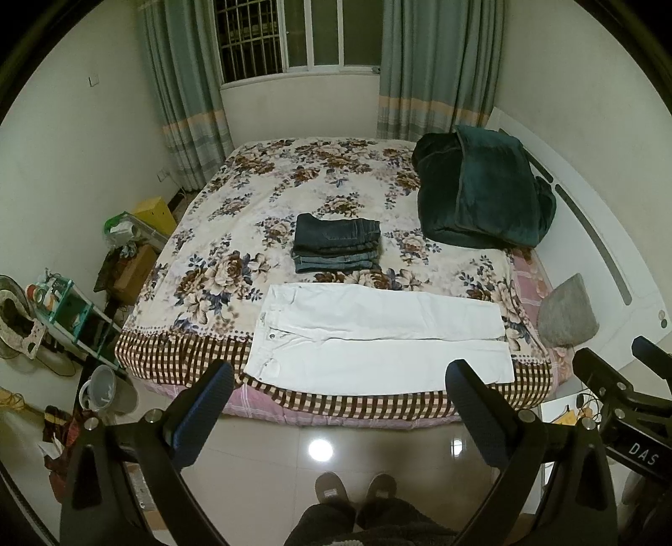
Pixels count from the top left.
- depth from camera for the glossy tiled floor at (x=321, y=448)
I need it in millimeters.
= 938
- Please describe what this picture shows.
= The picture shows a bedroom viewed from above, with white trousers laid flat and a stack of folded dark garments on a bed with a floral cover, and black gripper jaws in the foreground.
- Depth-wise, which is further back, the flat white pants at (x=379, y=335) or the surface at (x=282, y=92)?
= surface at (x=282, y=92)
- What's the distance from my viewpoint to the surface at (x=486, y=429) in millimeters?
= 78
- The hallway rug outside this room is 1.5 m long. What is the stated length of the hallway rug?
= 1.5 m
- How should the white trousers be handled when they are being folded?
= Grasp them gently by the edges and smooth the fabric flat before folding one leg over the other.
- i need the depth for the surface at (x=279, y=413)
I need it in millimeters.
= 665
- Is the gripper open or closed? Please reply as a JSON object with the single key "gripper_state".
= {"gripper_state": "open"}
